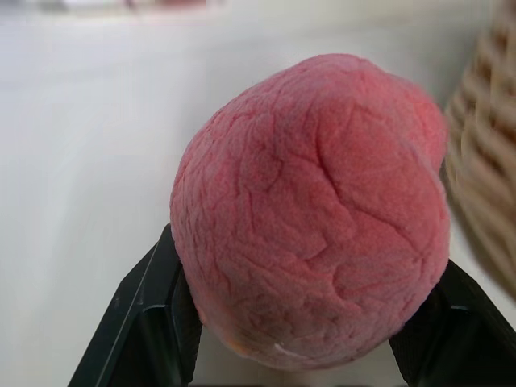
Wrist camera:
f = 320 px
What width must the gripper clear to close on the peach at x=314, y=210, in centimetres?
Maybe 5.4 centimeters.
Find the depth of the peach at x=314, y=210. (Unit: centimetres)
It's roughly 5.4 centimeters from the lens.
